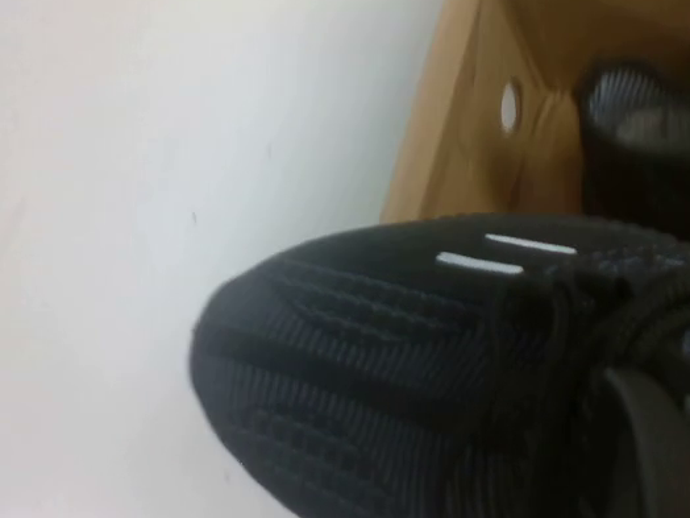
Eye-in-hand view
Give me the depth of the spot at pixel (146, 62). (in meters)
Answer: about 0.688 m
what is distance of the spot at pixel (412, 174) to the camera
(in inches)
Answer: about 14.4 in
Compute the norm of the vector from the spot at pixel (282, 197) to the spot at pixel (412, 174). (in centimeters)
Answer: about 20.9 cm
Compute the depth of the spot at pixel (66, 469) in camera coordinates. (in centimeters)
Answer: about 55.8 cm
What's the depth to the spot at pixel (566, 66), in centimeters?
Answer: about 43.0 cm
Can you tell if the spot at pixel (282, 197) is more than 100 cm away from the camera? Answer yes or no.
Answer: no
